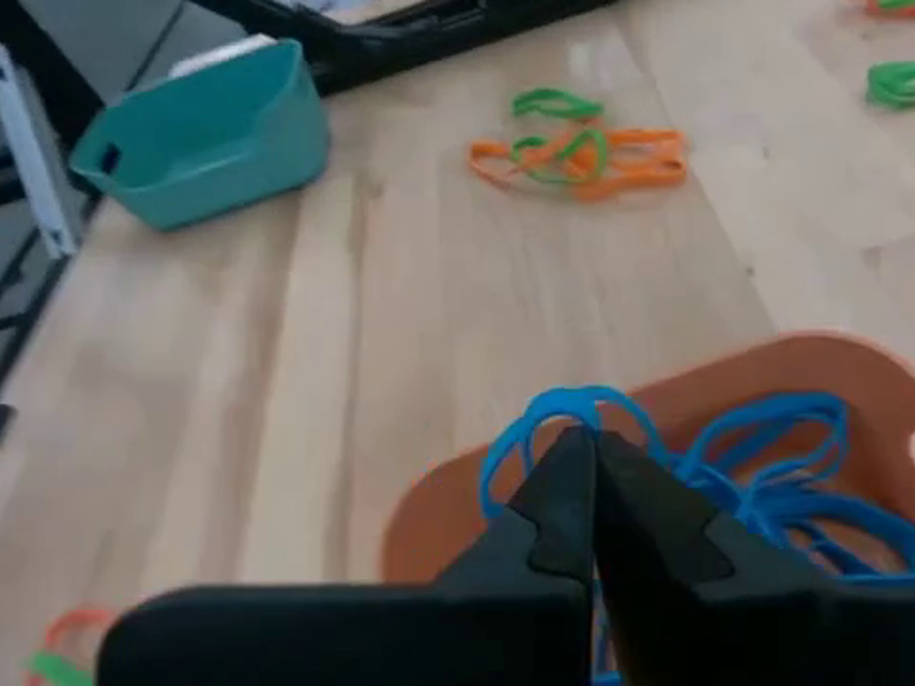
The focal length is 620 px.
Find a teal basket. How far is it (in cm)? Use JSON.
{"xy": [210, 141], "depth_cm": 47.0}
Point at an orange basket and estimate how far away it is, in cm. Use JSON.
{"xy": [832, 363], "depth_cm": 17.7}
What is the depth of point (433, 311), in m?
0.309
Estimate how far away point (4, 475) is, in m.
0.314
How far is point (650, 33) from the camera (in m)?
0.429
